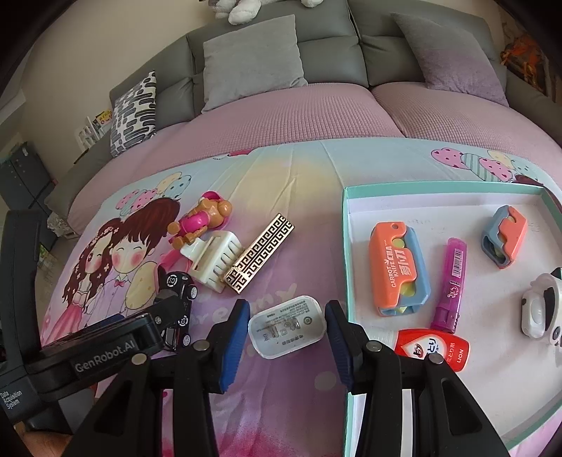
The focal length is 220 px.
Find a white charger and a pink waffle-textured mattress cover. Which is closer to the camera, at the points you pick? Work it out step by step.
White charger: at (286, 327), depth ≈ 11.2 cm
Pink waffle-textured mattress cover: at (281, 116), depth ≈ 42.6 cm
Depths: 11.2 < 42.6
Closer to the camera: white charger
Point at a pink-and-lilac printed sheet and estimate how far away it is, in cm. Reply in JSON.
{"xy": [299, 183], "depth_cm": 24.7}
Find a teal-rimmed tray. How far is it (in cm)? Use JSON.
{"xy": [346, 246], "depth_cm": 15.0}
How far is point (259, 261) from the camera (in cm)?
18.5
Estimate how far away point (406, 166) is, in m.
0.223
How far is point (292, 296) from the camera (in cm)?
17.0
